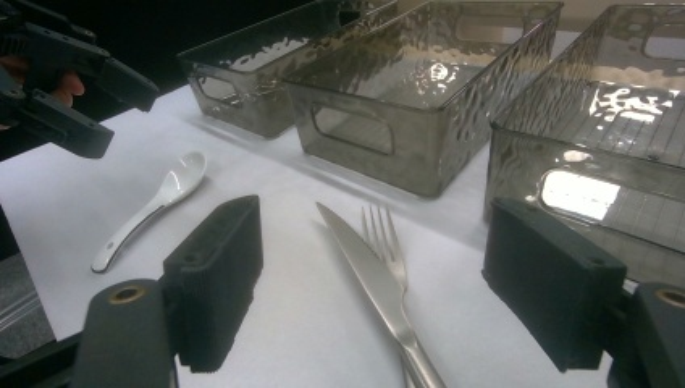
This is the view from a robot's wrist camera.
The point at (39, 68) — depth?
Approximately 0.241 meters.
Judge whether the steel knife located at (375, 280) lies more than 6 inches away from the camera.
yes
